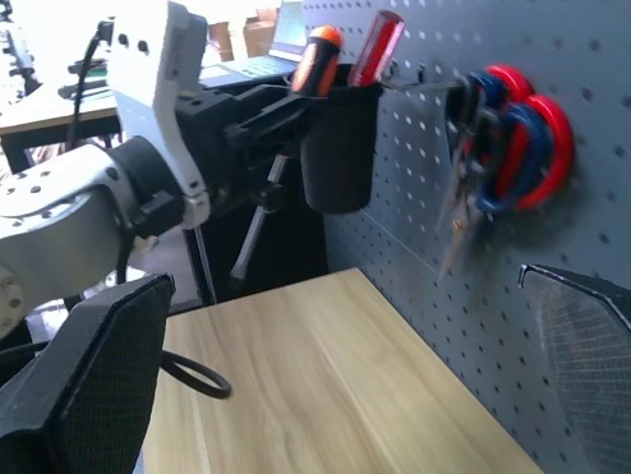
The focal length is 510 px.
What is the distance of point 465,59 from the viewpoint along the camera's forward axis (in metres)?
0.344

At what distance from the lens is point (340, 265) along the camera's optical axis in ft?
2.350

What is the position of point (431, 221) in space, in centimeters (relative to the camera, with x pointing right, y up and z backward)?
(10.1, 1.3, -44.1)

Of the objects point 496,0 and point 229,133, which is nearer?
point 229,133

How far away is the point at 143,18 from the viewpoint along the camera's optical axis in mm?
216

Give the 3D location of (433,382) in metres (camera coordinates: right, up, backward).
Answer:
(0.107, -0.133, -0.457)

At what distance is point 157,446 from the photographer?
422 mm

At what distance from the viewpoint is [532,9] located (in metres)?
0.278

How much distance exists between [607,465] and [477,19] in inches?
12.12

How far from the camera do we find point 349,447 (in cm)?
40.2

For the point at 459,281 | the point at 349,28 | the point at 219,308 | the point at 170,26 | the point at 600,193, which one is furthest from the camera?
the point at 219,308

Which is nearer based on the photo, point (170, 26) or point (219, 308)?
point (170, 26)

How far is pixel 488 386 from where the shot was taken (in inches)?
16.21

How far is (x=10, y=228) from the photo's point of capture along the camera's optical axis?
204 mm

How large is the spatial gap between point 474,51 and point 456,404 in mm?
284

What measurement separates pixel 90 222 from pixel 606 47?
0.254 metres

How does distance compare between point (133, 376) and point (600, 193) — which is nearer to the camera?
point (133, 376)

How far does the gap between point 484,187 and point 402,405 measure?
218 millimetres

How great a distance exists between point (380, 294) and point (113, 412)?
53.2cm

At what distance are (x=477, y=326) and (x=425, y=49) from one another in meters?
0.222

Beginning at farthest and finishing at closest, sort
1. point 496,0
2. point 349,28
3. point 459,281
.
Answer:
point 349,28
point 459,281
point 496,0

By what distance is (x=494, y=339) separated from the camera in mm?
384

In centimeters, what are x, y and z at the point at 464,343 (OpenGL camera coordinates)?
(12.7, -9.1, -43.2)
